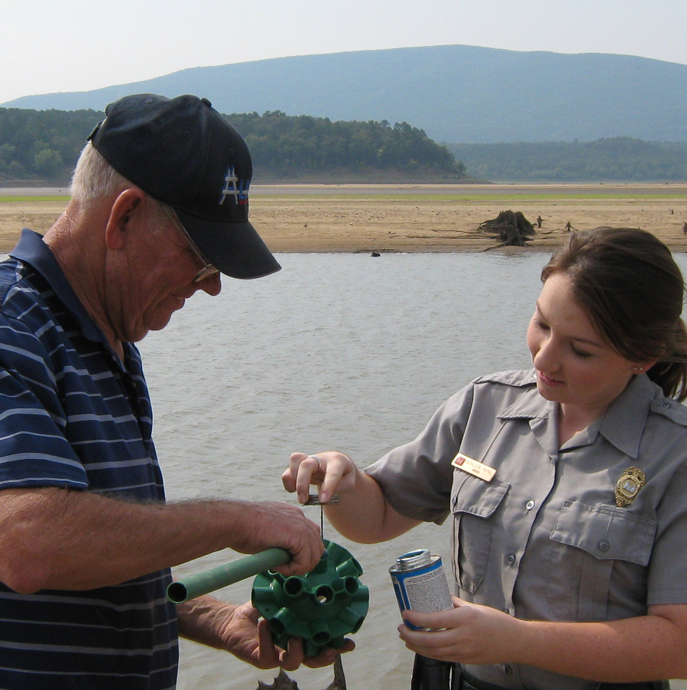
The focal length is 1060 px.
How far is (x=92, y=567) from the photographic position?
69.5 inches

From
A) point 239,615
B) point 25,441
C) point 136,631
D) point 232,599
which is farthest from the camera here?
point 232,599

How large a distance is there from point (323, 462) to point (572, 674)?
2.51ft

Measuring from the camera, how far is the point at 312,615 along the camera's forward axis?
2.41 m

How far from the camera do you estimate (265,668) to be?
98.7 inches

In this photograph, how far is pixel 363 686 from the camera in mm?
5597

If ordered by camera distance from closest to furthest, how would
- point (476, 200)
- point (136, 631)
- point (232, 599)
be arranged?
1. point (136, 631)
2. point (232, 599)
3. point (476, 200)

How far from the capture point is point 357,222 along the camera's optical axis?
37.7 metres

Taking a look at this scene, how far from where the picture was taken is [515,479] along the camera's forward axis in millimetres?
2437

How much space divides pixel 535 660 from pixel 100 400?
3.33 feet

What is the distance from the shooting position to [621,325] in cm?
232

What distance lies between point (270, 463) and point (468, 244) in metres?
22.2

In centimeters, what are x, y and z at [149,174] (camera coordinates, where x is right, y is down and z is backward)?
(-38, -33, -208)

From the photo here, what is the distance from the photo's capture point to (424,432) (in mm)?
2703

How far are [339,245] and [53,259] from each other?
27.8m

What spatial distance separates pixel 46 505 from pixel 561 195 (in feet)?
238

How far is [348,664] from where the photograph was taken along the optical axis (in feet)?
19.2

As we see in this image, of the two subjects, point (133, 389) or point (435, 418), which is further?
point (435, 418)

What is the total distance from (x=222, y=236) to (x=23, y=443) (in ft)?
2.12

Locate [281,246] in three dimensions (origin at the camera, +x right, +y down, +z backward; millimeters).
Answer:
(-1692, -2712, -29187)

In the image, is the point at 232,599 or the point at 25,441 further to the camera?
the point at 232,599

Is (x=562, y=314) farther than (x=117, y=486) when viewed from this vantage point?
Yes

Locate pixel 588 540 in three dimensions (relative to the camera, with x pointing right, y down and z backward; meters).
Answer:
(0.52, 0.42, -2.25)
